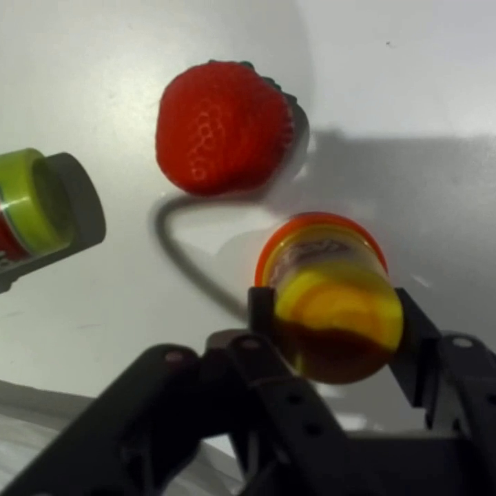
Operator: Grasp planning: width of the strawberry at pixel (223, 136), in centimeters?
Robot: Looks like 4.4 centimeters.
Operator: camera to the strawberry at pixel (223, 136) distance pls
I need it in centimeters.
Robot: 15.1 centimeters or so.
